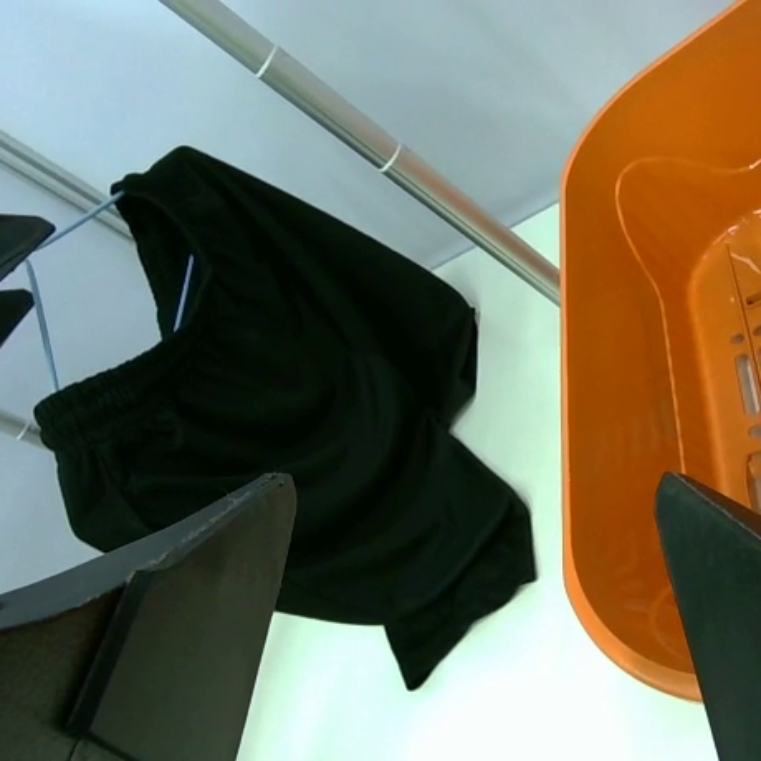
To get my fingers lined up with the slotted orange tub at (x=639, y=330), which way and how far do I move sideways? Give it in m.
right by 0.107 m
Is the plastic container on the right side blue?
No, the container on the right is orange.
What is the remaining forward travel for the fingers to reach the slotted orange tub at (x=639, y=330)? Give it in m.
0.230 m
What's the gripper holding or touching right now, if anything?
Nothing that I can clearly see.
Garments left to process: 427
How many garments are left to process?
There are 427 garments left to process.
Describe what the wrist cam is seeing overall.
A dark garment with an elastic waistband hangs from a thin light-blue hanger, with metal rails behind it. An orange plastic container with slots in its base is on the right, against a pale background. Dark gripper parts show at the left and lower right edges.
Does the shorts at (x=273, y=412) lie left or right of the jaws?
left
